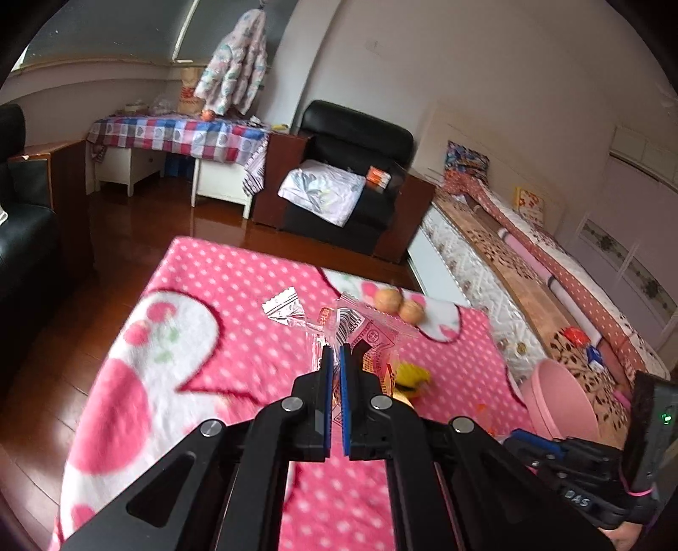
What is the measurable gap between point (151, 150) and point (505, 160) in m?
2.729

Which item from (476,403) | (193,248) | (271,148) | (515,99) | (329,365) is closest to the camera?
(329,365)

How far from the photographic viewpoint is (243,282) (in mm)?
303

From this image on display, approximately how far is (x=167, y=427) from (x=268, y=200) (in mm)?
1332

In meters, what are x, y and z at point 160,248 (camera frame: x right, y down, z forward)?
(-0.838, -0.188, 1.027)

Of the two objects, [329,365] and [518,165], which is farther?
[518,165]

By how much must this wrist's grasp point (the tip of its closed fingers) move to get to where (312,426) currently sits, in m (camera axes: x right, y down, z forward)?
(-0.007, 0.008, -0.059)

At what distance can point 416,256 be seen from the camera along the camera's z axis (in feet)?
4.680

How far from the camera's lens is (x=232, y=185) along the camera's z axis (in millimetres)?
1313

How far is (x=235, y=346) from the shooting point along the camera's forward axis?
0.237m

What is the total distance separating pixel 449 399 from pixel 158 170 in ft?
7.124

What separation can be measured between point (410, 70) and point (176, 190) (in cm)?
192.2

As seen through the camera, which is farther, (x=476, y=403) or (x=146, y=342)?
(x=476, y=403)

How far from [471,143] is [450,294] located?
1.385 meters

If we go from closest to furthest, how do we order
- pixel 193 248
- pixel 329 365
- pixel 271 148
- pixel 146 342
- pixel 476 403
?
pixel 329 365 < pixel 146 342 < pixel 476 403 < pixel 193 248 < pixel 271 148

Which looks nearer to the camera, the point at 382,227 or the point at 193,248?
the point at 193,248

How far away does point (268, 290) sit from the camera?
0.311m

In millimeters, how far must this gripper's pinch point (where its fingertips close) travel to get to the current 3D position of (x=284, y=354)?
134

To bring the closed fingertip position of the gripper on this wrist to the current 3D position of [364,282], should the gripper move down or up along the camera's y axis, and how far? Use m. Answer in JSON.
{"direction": "up", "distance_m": 0.042}

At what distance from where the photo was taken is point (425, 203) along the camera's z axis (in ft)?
4.365

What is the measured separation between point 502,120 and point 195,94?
2256 millimetres

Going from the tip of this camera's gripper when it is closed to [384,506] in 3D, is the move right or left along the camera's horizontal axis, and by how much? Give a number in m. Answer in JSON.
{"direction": "right", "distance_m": 0.039}

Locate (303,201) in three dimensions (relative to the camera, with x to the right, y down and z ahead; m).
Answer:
(-0.173, -0.440, 1.277)

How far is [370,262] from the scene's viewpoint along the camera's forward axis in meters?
1.506

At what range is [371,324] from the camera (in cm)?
15.5

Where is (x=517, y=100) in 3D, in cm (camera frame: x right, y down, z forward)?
(155.3, -161.4, 139.2)

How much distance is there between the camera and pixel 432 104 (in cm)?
154.0
